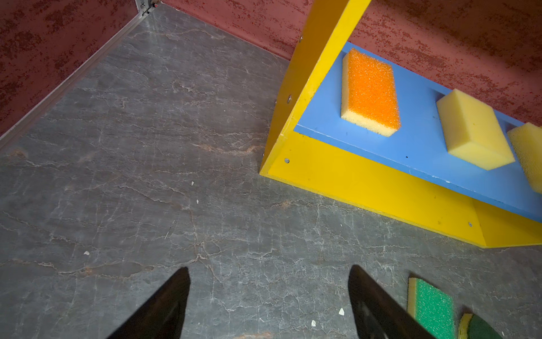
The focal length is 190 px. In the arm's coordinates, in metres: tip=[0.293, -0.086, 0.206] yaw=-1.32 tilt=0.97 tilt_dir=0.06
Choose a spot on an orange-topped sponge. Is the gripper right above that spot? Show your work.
Orange-topped sponge: pixel (369, 108)
Spot straight below the gripper: (228, 275)
Error right in the picture: about 0.138 m
Error up in the picture: about 0.166 m
Picture right, in the arm's axes = (cos(yaw), sin(yaw)) = (cos(-1.32), sin(-1.32)) = (0.248, -0.969)
Picture up, in the arm's axes = (-sin(yaw), cos(yaw)) = (0.969, 0.248)
Move = error right * picture right + error up * picture up = 0.138 * (0.248, -0.969) + 0.166 * (0.969, 0.248) = (0.195, -0.093) m
New position = tip + move = (0.293, -0.086) + (0.195, -0.093) = (0.488, -0.179) m
Length of the move = sqrt(0.195^2 + (-0.093)^2) = 0.216 m
Lined up (within 0.02 m)? 0.216 >= 0.02, so no
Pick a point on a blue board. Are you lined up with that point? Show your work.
Blue board: pixel (413, 151)
Spot straight below the gripper: (228, 275)
Error right in the picture: about 0.214 m
Error up in the picture: about 0.134 m
Picture right, in the arm's axes = (cos(yaw), sin(yaw)) = (cos(-1.32), sin(-1.32)) = (0.248, -0.969)
Picture up, in the arm's axes = (-sin(yaw), cos(yaw)) = (0.969, 0.248)
Move = error right * picture right + error up * picture up = 0.214 * (0.248, -0.969) + 0.134 * (0.969, 0.248) = (0.183, -0.174) m
New position = tip + move = (0.293, -0.086) + (0.183, -0.174) = (0.476, -0.260) m
Length of the move = sqrt(0.183^2 + (-0.174)^2) = 0.253 m
Lined up (within 0.02 m)? 0.253 >= 0.02, so no
